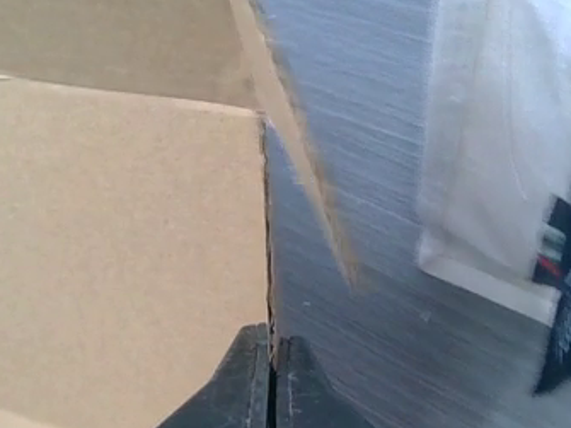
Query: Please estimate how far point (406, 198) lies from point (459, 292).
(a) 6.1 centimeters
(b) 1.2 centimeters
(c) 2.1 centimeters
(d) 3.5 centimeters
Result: a
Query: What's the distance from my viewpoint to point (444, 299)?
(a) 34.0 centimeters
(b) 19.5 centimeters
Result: a
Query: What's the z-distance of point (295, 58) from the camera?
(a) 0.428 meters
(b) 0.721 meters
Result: a
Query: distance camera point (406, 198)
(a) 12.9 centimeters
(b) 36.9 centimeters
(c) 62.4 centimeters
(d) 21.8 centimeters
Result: b
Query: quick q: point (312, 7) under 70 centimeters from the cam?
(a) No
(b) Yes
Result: b
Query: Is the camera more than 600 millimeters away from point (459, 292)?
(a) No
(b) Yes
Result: a
